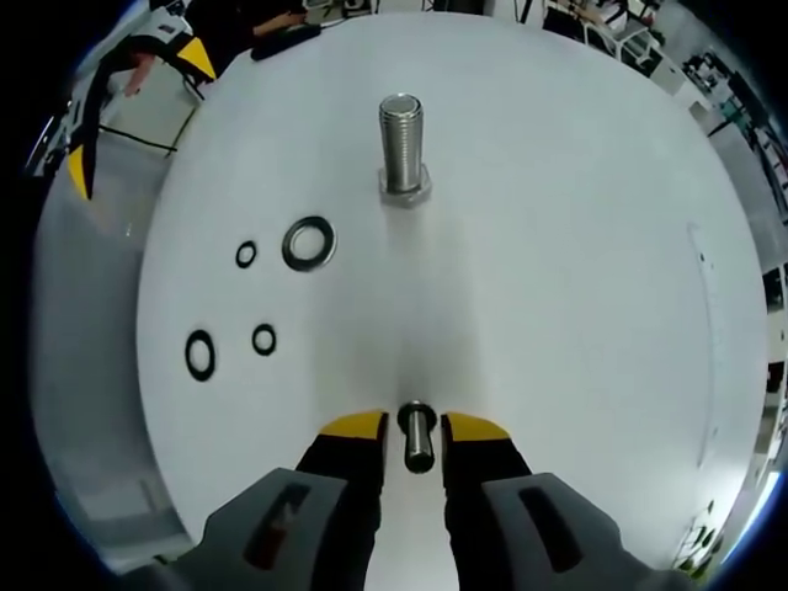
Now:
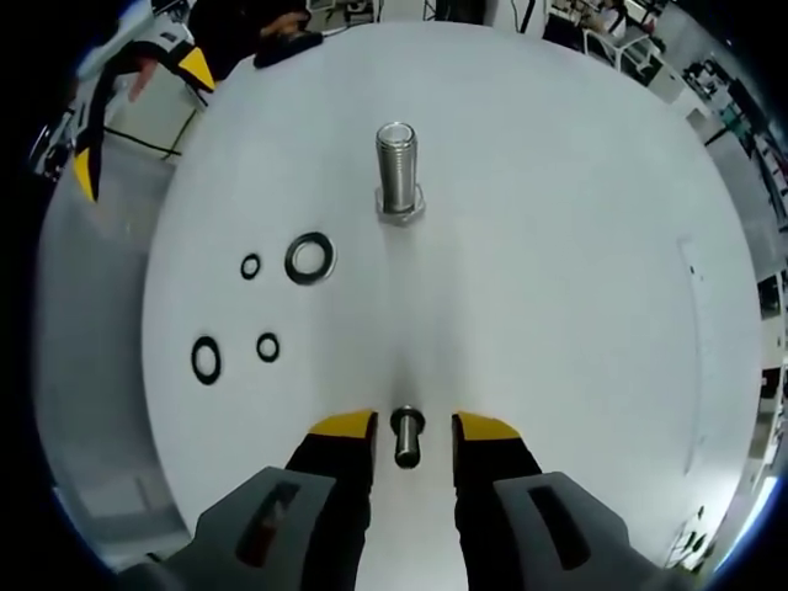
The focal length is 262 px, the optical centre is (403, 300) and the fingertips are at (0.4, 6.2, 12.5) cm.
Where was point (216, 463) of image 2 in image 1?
[212, 464]
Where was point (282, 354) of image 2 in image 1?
[279, 347]
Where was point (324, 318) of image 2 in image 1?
[323, 306]
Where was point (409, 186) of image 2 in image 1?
[414, 164]
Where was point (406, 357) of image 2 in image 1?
[412, 349]
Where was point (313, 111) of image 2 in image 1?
[312, 98]
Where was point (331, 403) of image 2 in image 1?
[331, 399]
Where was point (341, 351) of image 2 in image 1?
[342, 343]
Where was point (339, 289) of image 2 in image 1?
[339, 276]
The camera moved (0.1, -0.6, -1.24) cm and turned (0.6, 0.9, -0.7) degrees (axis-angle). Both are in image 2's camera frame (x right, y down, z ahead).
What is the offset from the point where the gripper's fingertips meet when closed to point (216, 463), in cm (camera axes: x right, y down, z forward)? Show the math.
Match in image 1: (212, 464)
Lens distortion: too large to triangulate
Estimated depth ≈ 13.4 cm
Right of the camera ≈ -14.6 cm
Down from the camera ≈ 12.7 cm
Offset = (right, down, depth) − fingertips = (-14.6, 12.7, 13.4) − (0.4, 6.2, 12.5) = (-15.0, 6.5, 0.9) cm
Would the fingertips close on that exact spot? no
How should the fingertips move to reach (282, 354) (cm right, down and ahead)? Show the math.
Match in image 1: (279, 347)
Lens distortion: small
Corrected for the turn = (279, 347) rotated by (-0.6, -0.9, 0.7) degrees = (273, 349)
Shift in x = 273 − 282 = -9 px, too small to triangulate
Estimated depth ≈ 15.1 cm
Right of the camera ≈ -7.7 cm
Down from the camera ≈ 3.4 cm
Offset = (right, down, depth) − fingertips = (-7.7, 3.4, 15.1) − (0.4, 6.2, 12.5) = (-8.1, -2.8, 2.6) cm
Would the fingertips close on that exact spot? no
